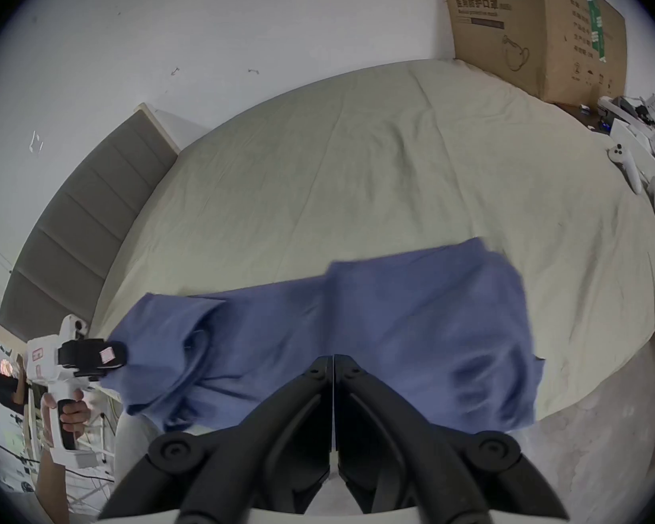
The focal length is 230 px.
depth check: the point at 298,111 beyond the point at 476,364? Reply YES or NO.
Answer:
YES
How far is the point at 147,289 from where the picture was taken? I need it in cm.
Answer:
37.8 cm
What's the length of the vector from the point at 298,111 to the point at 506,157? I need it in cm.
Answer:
58.4 cm
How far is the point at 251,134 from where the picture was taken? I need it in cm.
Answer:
61.3 cm
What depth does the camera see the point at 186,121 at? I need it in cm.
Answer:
88.4 cm
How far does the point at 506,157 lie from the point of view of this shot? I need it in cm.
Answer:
25.8 cm
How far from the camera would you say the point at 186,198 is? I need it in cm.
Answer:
52.9 cm
